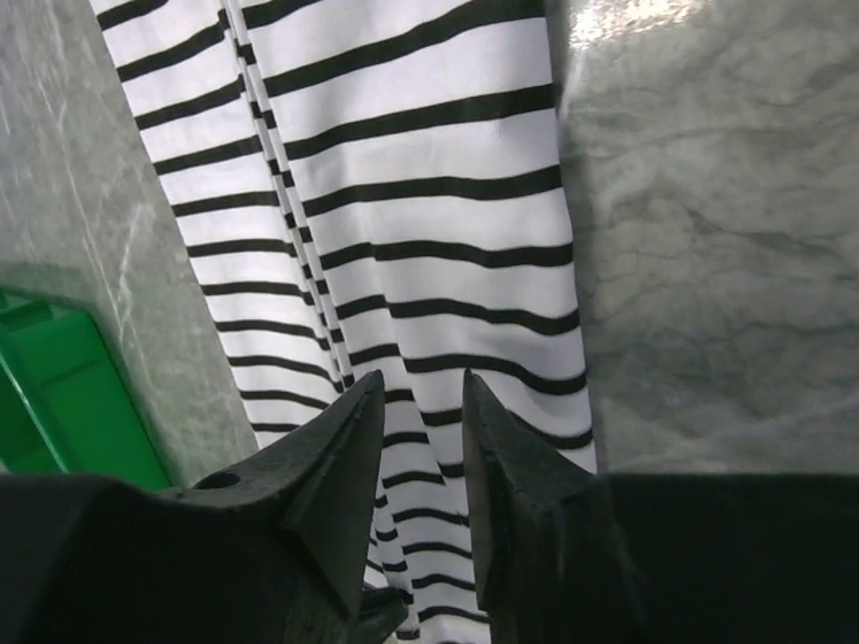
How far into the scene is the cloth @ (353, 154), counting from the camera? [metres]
0.154 m

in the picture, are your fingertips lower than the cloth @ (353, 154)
Yes

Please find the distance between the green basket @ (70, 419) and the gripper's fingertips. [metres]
0.351 m

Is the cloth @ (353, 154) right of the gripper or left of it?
Left

